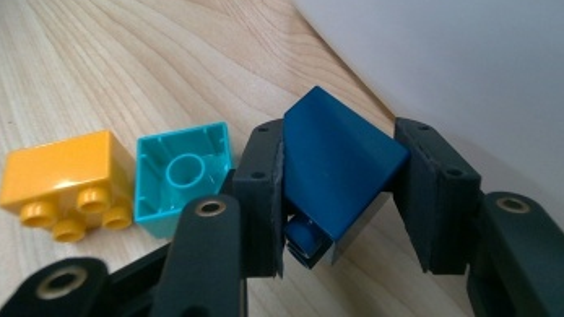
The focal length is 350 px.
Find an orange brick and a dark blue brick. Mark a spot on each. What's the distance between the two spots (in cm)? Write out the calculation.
Orange brick: pixel (60, 179), depth ≈ 10.8 cm
Dark blue brick: pixel (337, 160), depth ≈ 8.9 cm
Gap across the image ≈ 8.4 cm
Depth gap = 10.8 - 8.9 = 1.9 cm
Straight-line distance = √(gap across the image² + depth gap²) = √(8.4² + 1.9²) = 8.6 cm
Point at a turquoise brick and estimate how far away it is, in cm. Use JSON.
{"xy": [181, 174], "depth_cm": 12.1}
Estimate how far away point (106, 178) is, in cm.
10.9
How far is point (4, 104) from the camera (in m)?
0.162
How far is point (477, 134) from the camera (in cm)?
10.6
